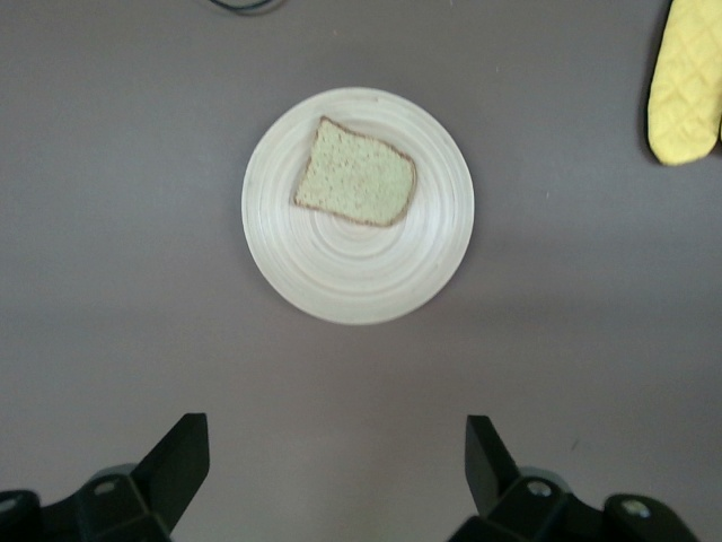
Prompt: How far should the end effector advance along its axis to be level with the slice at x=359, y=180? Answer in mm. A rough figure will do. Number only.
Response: 415

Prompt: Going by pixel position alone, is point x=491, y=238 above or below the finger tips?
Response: above

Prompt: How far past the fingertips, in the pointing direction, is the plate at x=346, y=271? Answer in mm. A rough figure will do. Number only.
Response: 441

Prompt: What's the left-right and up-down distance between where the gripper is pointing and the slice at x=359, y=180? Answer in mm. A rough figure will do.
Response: right by 3 and up by 150

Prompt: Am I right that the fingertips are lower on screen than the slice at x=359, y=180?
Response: yes

